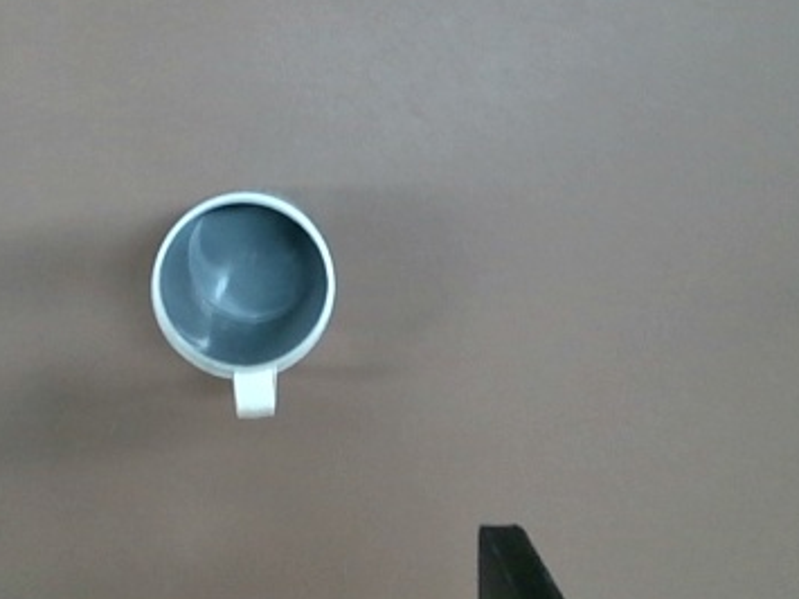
What forward distance along the approach axis separates the fingertips from the cup seen at (241, 284)? Roughly is fine.
0.31m
